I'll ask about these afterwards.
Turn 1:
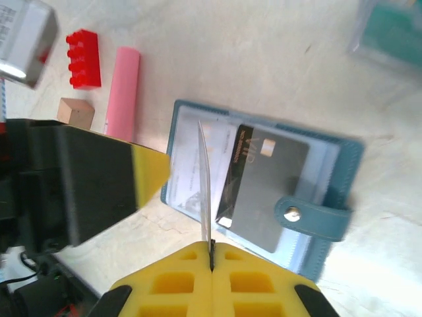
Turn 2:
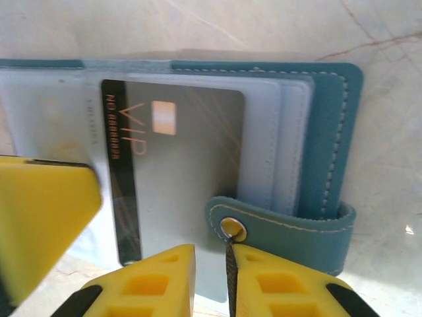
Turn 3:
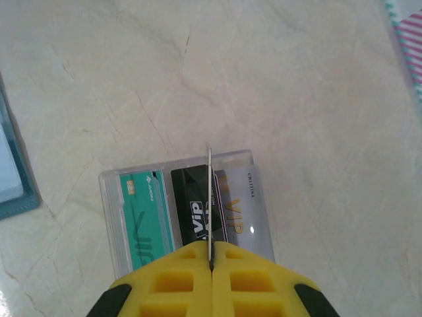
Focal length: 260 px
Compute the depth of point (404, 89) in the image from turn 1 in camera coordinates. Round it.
15 centimeters
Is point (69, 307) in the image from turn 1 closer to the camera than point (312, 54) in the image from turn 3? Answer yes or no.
no
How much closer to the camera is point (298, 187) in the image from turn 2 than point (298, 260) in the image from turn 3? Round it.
19 centimeters
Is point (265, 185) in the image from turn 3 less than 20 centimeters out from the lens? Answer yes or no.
no
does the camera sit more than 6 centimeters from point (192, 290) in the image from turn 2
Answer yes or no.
yes
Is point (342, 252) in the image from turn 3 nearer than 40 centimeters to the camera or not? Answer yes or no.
yes
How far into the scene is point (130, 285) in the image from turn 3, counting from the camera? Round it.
6 centimeters
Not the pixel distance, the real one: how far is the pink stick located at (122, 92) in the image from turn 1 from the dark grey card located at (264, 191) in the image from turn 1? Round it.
17 centimeters
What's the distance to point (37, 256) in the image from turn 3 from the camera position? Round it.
21 centimeters
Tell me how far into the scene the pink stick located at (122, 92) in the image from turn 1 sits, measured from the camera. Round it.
26 centimeters
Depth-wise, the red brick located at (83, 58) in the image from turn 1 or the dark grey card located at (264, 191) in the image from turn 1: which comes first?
the dark grey card
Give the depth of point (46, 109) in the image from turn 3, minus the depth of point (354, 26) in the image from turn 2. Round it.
15 centimeters
